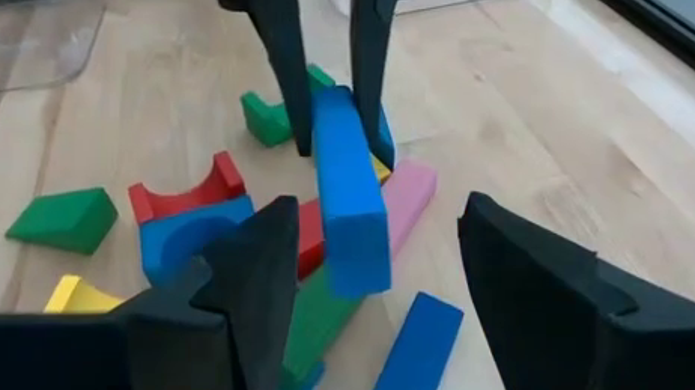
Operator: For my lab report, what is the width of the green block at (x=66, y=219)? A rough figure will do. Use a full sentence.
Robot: The breadth of the green block at (x=66, y=219) is about 0.03 meters.
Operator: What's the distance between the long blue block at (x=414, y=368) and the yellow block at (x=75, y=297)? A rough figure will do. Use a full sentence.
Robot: The distance from the long blue block at (x=414, y=368) to the yellow block at (x=75, y=297) is 0.16 meters.
